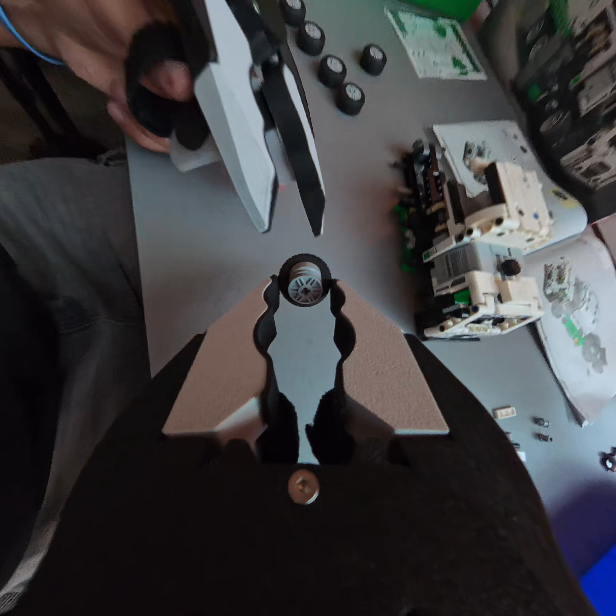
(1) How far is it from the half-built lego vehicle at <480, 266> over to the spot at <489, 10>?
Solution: Approx. 23.0 inches.
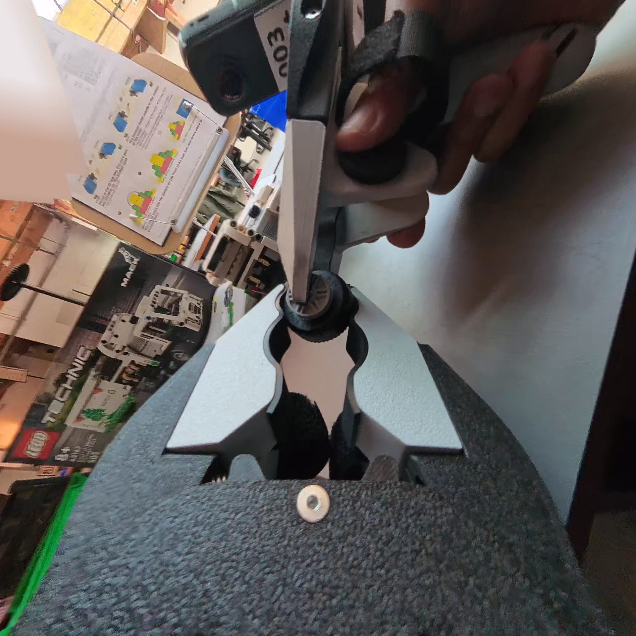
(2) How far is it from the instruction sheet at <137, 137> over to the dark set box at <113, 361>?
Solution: Approx. 16.7 inches.
